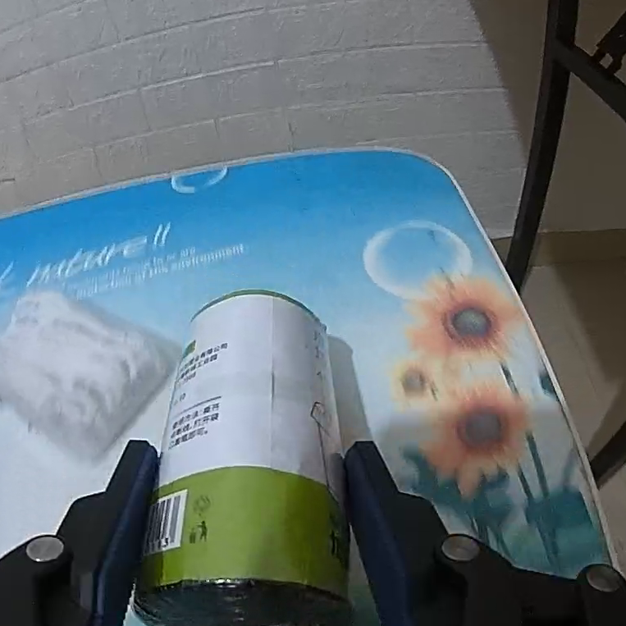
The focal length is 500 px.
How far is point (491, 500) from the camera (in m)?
0.139
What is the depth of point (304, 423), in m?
0.110
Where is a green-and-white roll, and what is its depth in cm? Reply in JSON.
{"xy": [245, 548], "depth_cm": 8.4}
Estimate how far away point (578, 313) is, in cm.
82.0
